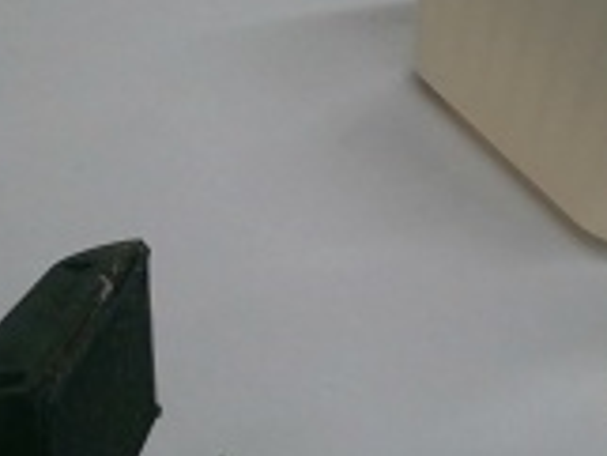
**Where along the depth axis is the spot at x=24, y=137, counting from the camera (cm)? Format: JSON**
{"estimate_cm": 27.8}

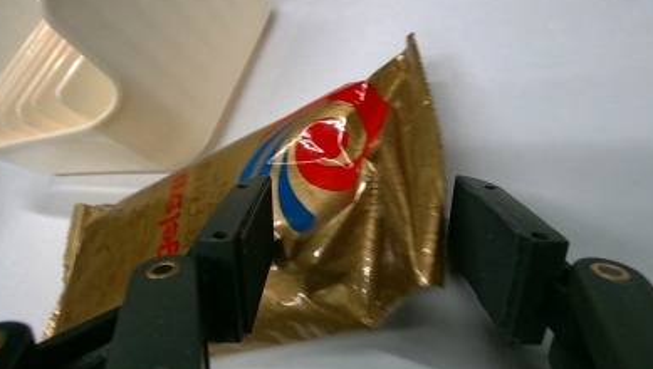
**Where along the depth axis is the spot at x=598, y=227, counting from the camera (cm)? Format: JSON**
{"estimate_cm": 9.5}

